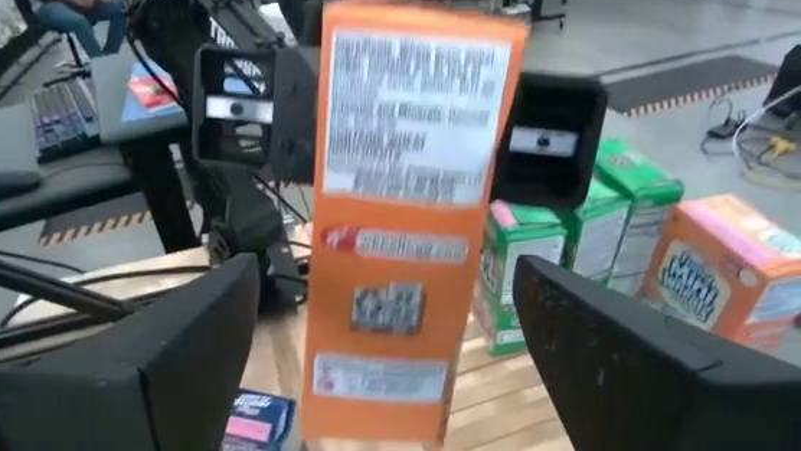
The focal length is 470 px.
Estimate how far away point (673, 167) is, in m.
2.28
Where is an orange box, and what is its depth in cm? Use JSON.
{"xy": [421, 62], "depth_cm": 9.7}
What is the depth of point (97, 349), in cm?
6.2
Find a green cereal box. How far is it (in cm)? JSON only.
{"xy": [523, 231], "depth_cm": 30.1}
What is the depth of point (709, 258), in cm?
29.1
